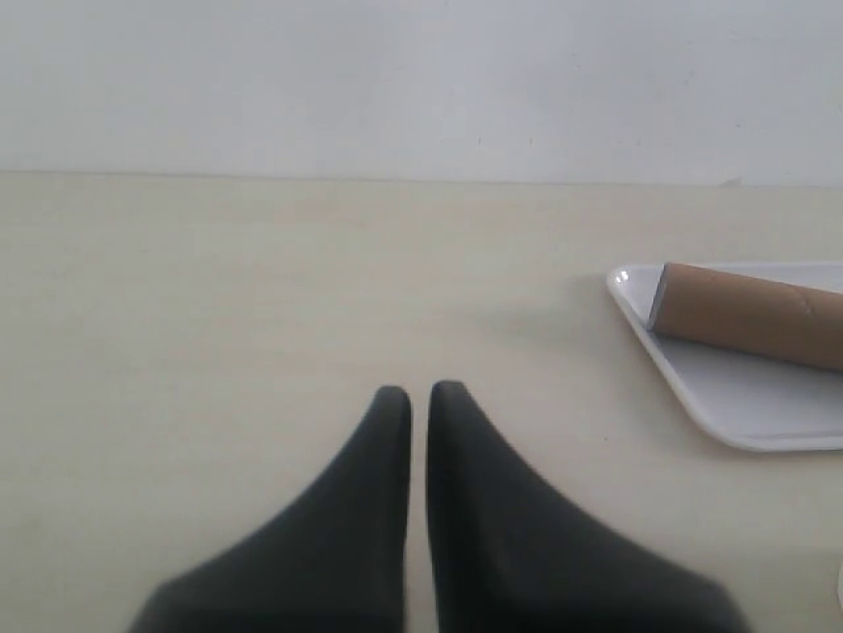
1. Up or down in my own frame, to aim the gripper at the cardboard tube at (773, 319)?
down
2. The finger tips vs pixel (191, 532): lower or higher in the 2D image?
higher
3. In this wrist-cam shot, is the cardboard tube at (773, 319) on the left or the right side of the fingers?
right
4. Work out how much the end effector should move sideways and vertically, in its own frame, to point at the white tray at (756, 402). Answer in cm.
20 to the right, 13 down
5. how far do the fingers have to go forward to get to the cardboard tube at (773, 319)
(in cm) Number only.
27
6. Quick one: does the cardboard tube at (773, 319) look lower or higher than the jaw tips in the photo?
higher
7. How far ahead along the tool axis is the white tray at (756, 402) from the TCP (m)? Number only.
0.25
